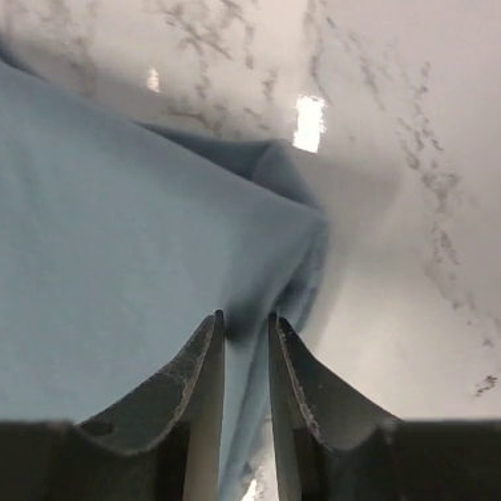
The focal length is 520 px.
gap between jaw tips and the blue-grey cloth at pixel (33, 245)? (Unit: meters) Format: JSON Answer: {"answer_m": 0.102}
